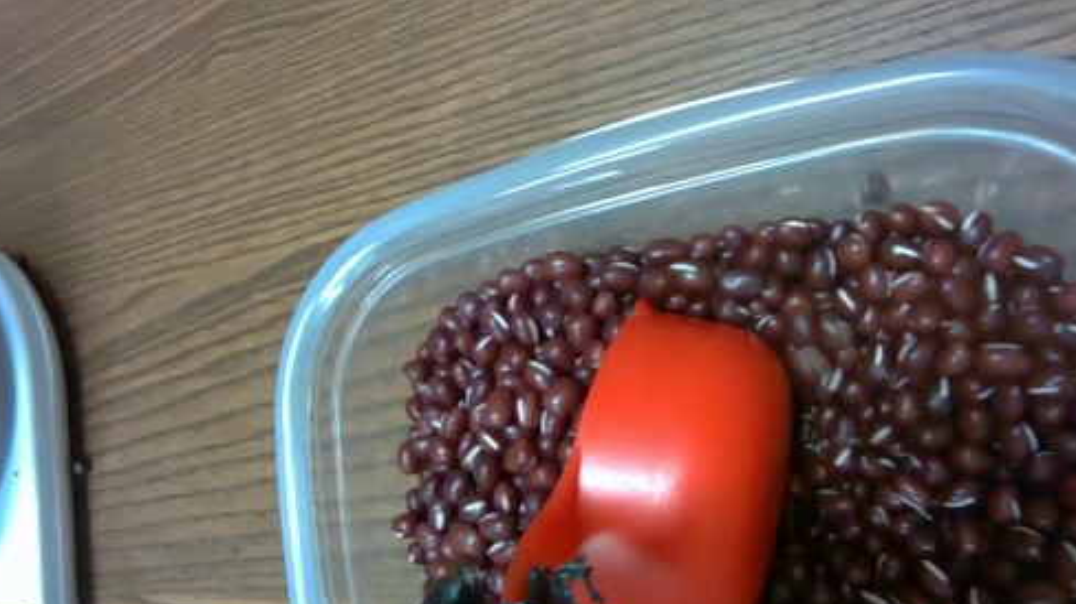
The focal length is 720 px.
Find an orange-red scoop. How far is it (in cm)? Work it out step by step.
Location: (669, 492)
Edges: (574, 450), (778, 514)
Span in the image = sqrt((778 - 574)^2 + (514 - 450)^2) = 214 px
True span ≈ 3.9 cm
Depth = focal length * true span / span in the image = 720 * 3.9 / 214 = 13.1 cm
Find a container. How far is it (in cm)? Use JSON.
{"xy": [1037, 139], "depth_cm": 9.6}
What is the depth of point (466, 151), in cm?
21.6
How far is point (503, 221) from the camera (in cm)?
13.0
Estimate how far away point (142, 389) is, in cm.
27.8
